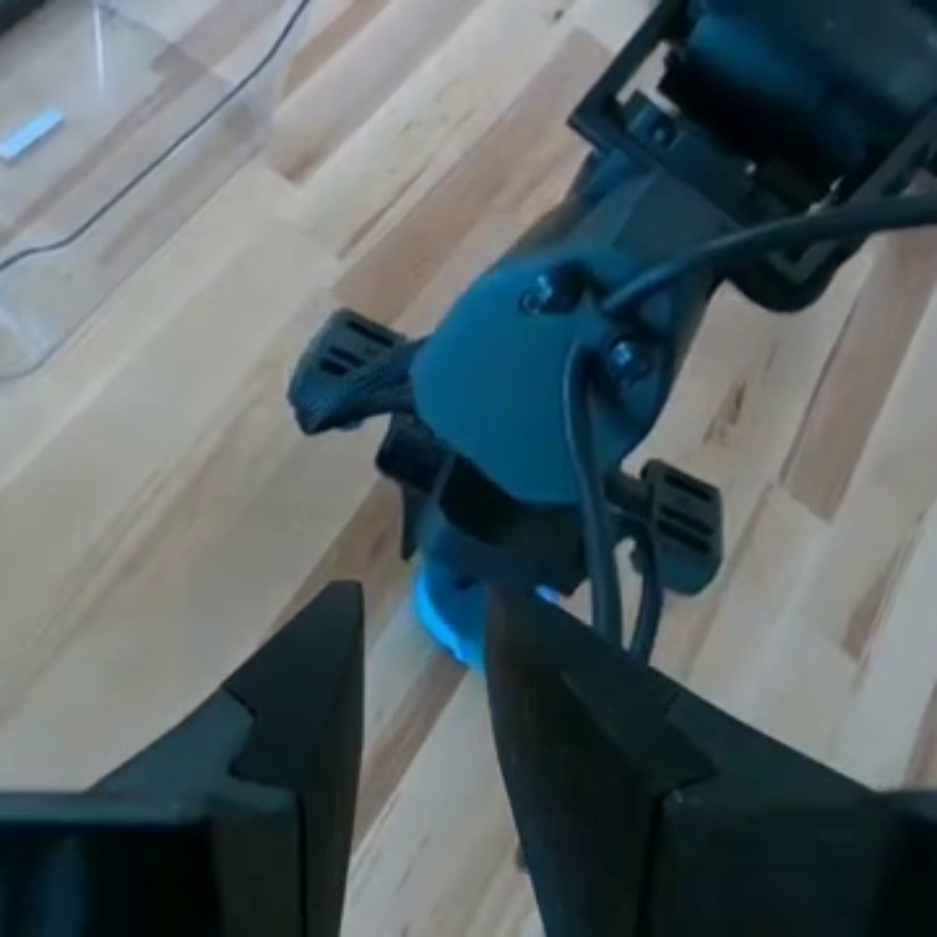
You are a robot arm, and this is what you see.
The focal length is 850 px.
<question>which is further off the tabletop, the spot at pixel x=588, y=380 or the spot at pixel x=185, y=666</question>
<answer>spot at pixel x=588, y=380</answer>
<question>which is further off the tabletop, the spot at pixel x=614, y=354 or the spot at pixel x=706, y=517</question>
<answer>spot at pixel x=614, y=354</answer>
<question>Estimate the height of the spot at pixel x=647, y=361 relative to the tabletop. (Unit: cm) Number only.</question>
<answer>23.2</answer>
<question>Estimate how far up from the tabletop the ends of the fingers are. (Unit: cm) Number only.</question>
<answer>28.6</answer>
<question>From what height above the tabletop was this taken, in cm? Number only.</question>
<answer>39.1</answer>
